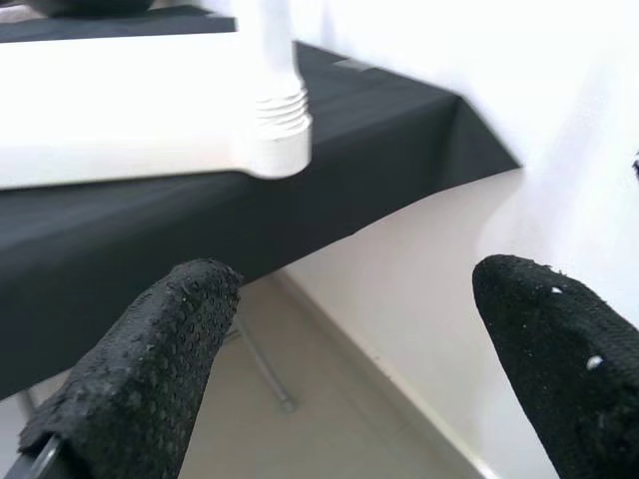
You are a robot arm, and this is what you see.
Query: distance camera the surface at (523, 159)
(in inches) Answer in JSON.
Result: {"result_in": 17.4}
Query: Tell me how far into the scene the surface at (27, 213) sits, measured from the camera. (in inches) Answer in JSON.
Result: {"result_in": 10.3}
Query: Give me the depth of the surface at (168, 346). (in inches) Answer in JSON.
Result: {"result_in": 2.6}
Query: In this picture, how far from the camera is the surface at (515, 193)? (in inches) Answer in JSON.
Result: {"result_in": 18.3}
